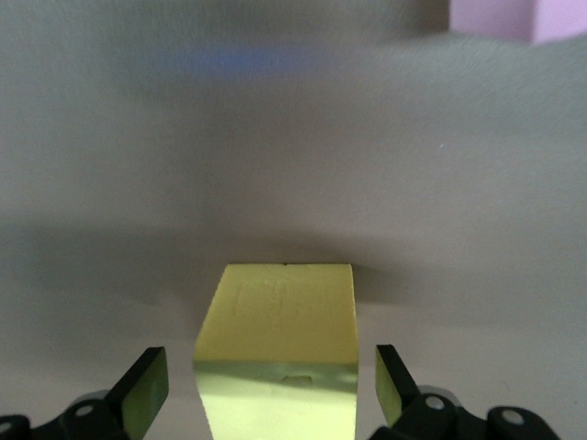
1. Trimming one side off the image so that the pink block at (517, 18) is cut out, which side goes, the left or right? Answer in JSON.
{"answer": "right"}
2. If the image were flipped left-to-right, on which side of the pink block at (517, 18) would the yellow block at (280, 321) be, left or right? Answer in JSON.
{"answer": "right"}
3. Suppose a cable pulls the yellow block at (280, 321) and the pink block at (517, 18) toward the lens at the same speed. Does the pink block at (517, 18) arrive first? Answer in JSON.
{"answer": "yes"}
